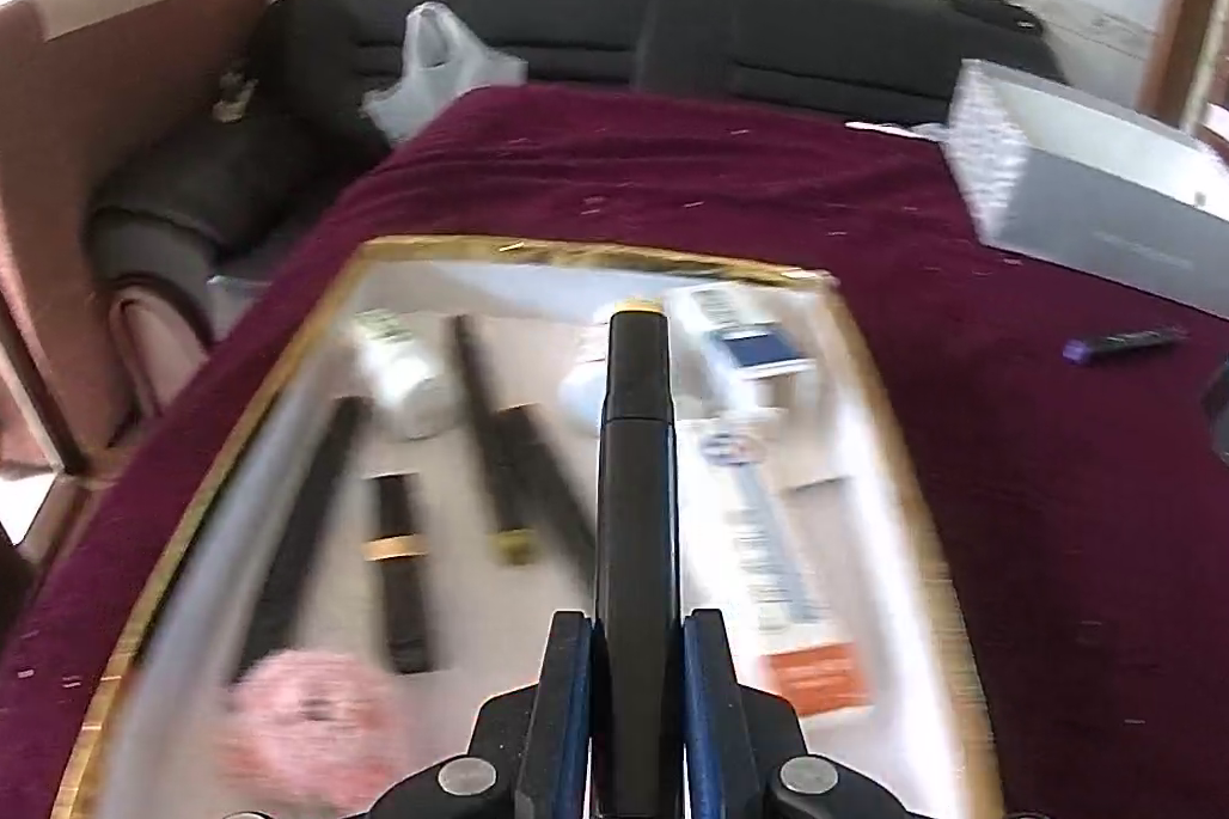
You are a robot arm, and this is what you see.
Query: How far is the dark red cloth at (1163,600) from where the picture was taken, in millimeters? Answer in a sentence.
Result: The dark red cloth at (1163,600) has a depth from the camera of 260 millimeters.
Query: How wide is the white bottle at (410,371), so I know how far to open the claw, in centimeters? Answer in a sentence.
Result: To grasp the white bottle at (410,371), the gripper must open about 3.1 centimeters.
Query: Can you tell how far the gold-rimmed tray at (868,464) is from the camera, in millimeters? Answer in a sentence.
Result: Seen from the camera, the gold-rimmed tray at (868,464) lies at a depth of 264 millimeters.
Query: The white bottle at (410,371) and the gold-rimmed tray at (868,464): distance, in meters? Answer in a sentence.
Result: The 3D distance between the white bottle at (410,371) and the gold-rimmed tray at (868,464) comes to 0.179 meters.
